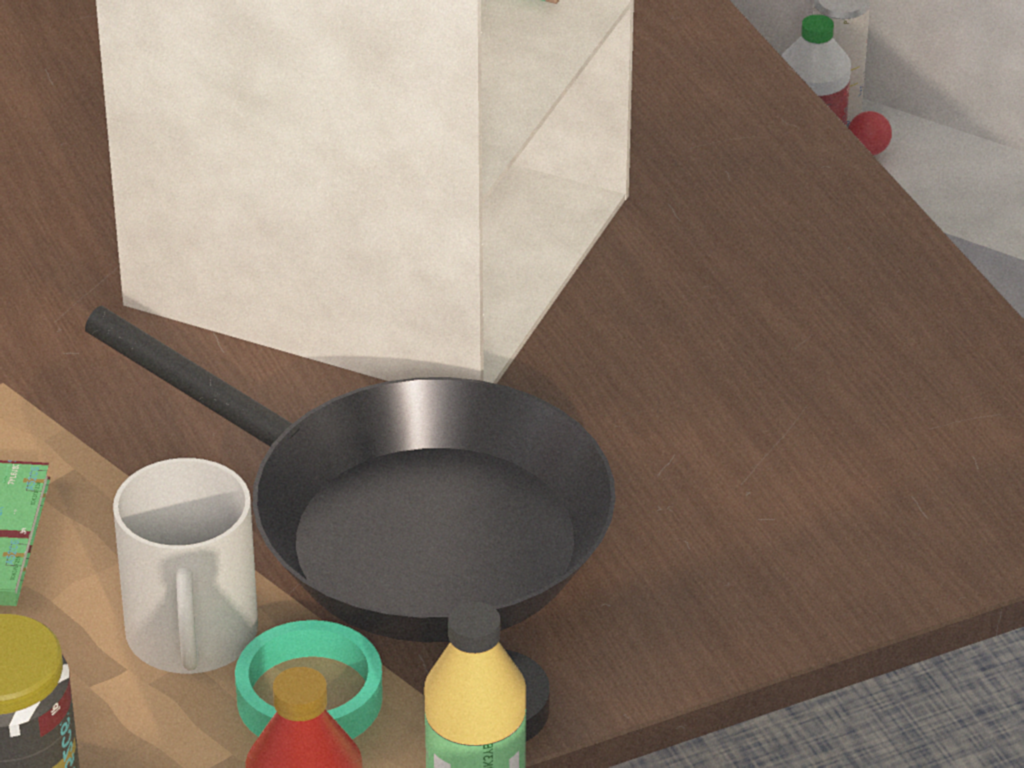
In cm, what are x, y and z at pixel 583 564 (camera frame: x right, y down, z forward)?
(4.6, 11.7, 230.4)

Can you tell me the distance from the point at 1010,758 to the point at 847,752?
148 millimetres

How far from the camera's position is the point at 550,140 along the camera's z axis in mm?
2671

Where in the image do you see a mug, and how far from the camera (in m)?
(186, 565), 2.225 m

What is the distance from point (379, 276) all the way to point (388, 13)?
0.221 metres

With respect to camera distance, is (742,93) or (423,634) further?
(742,93)

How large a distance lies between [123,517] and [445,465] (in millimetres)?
264

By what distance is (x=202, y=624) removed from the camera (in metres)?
2.259

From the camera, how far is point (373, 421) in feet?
7.999

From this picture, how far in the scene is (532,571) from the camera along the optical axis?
2.353 metres

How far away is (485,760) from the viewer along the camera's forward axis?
2094 mm

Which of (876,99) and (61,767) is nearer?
(61,767)

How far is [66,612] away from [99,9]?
0.412m

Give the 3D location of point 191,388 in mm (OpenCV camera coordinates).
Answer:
(-218, 3, 2424)

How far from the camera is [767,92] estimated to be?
2.783 m

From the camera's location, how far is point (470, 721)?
6.802 ft

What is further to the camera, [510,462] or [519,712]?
[510,462]

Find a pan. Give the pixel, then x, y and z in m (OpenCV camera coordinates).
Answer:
[411, 492], at (-0.068, 0.074, 2.414)

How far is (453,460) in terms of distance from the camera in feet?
8.003
